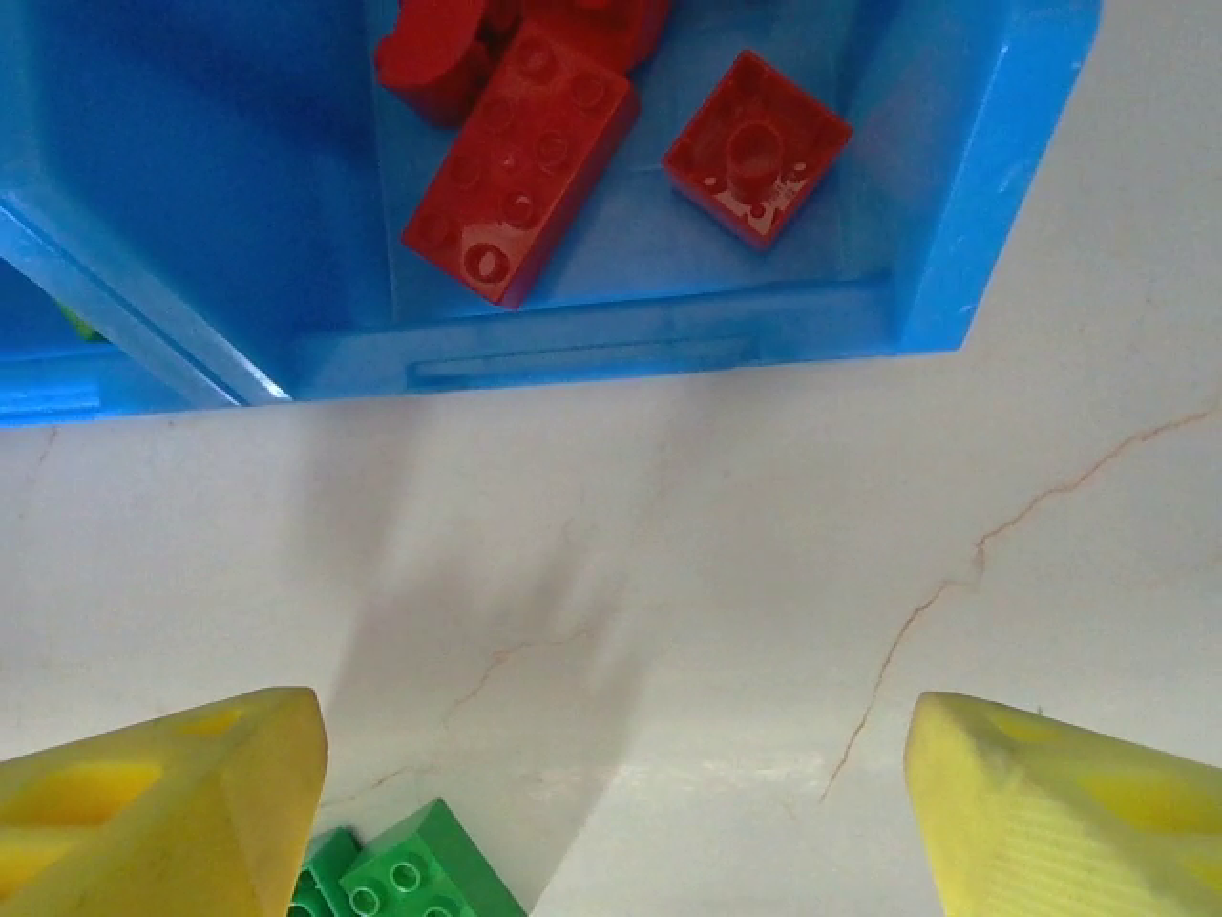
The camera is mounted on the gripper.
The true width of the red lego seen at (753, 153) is 3 centimeters.
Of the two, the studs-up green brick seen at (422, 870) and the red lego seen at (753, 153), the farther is the studs-up green brick.
